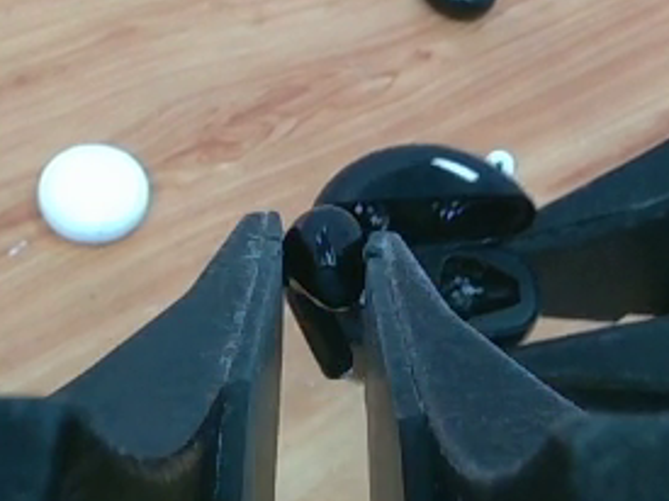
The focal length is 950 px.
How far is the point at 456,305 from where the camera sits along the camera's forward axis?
0.192 metres

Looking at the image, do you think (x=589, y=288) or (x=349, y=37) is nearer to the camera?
(x=589, y=288)

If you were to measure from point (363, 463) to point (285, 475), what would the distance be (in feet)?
0.110

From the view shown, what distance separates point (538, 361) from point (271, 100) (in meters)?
0.338

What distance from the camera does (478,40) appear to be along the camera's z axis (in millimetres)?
572

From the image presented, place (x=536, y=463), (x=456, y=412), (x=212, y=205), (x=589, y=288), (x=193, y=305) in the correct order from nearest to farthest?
(x=536, y=463) < (x=456, y=412) < (x=193, y=305) < (x=589, y=288) < (x=212, y=205)

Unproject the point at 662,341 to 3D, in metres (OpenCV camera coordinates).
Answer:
(0.062, 0.017, 0.182)

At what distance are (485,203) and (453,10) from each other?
409 millimetres

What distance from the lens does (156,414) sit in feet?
0.257

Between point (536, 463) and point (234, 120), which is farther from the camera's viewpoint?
point (234, 120)

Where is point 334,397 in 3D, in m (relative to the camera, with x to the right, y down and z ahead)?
(0.000, 0.062, 0.420)

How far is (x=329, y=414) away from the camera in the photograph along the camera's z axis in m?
0.415

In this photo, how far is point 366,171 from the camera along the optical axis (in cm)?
18.6

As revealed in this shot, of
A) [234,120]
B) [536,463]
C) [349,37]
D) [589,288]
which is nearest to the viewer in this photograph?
[536,463]

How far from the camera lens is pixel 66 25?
1.644 feet

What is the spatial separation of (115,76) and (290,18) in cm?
11.3

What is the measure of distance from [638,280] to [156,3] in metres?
0.381

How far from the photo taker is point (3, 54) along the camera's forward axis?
48.0cm

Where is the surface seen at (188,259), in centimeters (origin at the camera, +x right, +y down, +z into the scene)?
(-6.7, 0.3, 44.0)

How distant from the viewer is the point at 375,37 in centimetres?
55.1

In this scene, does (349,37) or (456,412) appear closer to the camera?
(456,412)

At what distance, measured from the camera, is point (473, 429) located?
0.076 meters
